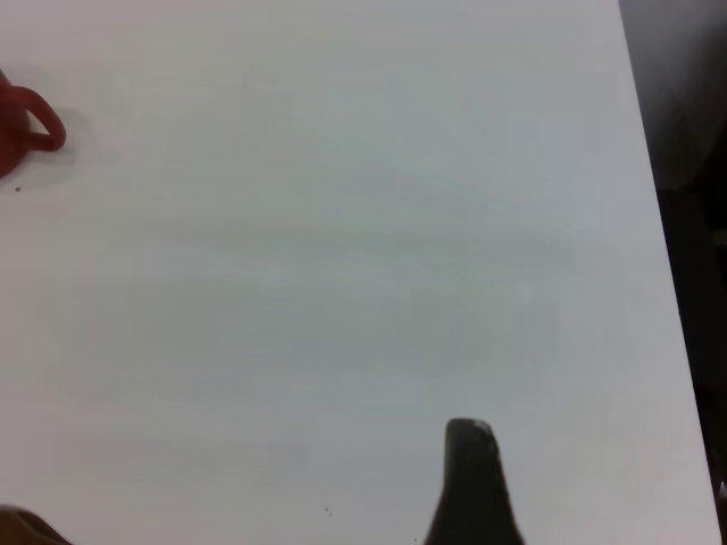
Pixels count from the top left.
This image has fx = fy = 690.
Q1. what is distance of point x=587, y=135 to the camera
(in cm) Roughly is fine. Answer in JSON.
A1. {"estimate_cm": 60}

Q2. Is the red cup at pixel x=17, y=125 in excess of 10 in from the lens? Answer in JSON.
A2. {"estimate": true}

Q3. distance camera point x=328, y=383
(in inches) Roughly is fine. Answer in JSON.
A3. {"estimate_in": 19}

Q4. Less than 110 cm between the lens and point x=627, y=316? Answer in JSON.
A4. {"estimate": true}

